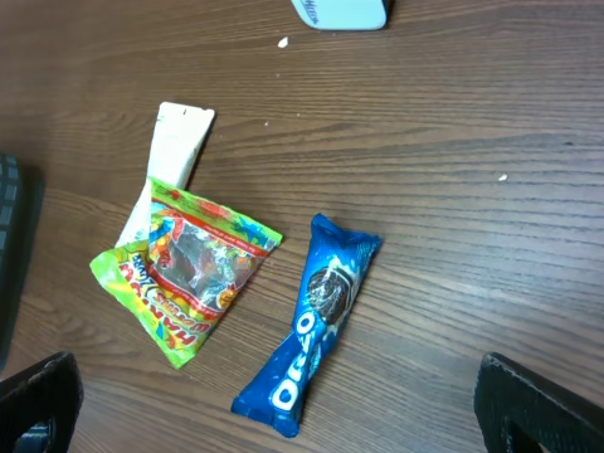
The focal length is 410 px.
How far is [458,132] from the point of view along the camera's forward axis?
13.21 inches

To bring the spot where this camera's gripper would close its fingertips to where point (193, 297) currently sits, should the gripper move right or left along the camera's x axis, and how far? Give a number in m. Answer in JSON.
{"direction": "left", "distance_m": 0.099}

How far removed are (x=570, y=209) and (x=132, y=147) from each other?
479 mm

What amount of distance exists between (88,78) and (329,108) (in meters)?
0.422

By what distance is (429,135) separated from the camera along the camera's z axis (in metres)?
0.346

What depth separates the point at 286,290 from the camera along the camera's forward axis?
38.7cm

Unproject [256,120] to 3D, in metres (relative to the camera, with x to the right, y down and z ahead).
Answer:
(-0.050, -0.114, 0.434)

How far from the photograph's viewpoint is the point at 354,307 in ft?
1.163

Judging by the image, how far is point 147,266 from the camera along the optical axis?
388 millimetres

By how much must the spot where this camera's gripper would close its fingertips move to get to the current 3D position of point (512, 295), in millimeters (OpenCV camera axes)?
(157, 15, 207)

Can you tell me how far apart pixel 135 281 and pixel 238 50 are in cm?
28.0

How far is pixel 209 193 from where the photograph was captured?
1.480 ft

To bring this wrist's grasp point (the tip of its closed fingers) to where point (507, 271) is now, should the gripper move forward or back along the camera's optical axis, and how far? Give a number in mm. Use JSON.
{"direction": "forward", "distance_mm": 210}

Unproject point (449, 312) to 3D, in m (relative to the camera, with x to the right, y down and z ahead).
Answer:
(0.112, 0.066, 0.319)

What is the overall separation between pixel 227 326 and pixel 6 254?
0.389m

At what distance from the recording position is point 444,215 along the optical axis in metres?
0.331

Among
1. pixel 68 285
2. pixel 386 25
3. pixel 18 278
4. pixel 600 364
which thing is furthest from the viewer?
pixel 18 278

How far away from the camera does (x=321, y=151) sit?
1.284ft

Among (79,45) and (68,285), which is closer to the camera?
(68,285)

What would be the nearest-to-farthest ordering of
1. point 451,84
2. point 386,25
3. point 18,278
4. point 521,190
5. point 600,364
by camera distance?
point 600,364 → point 521,190 → point 451,84 → point 386,25 → point 18,278

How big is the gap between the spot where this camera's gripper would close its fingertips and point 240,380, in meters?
0.327

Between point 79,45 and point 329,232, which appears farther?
point 79,45

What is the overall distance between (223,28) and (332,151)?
0.225 m

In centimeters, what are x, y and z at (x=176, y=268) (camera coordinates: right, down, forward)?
(-12.3, 4.1, 39.2)

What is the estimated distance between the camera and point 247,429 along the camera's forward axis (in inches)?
15.16

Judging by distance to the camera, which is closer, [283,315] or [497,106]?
[497,106]

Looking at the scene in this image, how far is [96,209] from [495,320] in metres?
0.494
